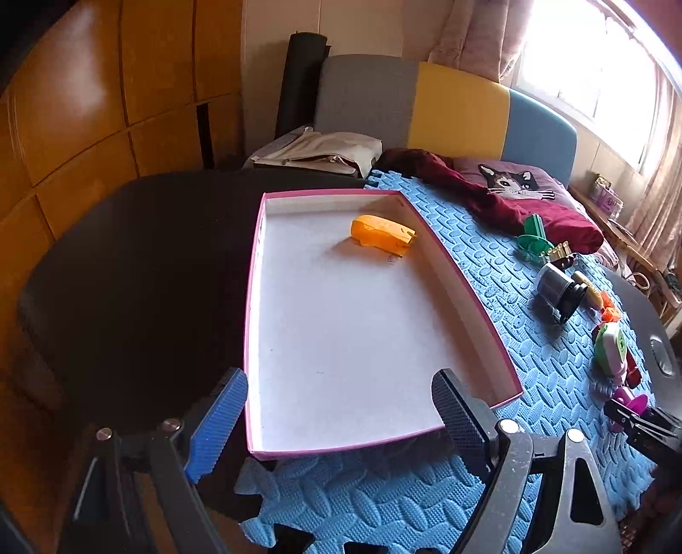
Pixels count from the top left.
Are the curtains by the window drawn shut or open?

Open, letting daylight in.

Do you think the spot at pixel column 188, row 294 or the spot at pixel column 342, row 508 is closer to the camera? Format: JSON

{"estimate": "spot at pixel column 342, row 508"}

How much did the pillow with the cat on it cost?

Can't tell from the photo.

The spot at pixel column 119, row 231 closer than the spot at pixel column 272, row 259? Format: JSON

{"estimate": false}

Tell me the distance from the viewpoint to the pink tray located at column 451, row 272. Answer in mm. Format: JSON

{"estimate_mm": 241}

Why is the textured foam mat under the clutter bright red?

The textured foam mat is actually blue, not red.

